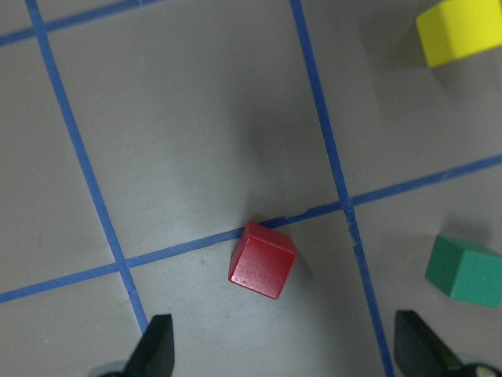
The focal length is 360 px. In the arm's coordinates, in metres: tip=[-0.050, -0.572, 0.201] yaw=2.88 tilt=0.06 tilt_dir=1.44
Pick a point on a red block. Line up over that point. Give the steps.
Red block: pixel (263, 257)
Spot straight below the gripper: (264, 213)
Error right in the image ≈ -0.002 m
Error up in the image ≈ -0.027 m
Image right, in the arm's axes = (cos(yaw), sin(yaw)) = (cos(2.88), sin(2.88)) = (-0.966, 0.259)
Image up, in the arm's axes = (-sin(yaw), cos(yaw)) = (-0.259, -0.966)
Move = error right × image right + error up × image up = -0.002 × (-0.966, 0.259) + (-0.027) × (-0.259, -0.966) = (0.009, 0.026) m
Goal = tip + move = (-0.050, -0.572) + (0.009, 0.026) = (-0.041, -0.546) m
Distance to move = √(0.009² + 0.026²) = 0.028 m
Lined up before moving (within 0.02 m)? 0.028 ≥ 0.02, so no
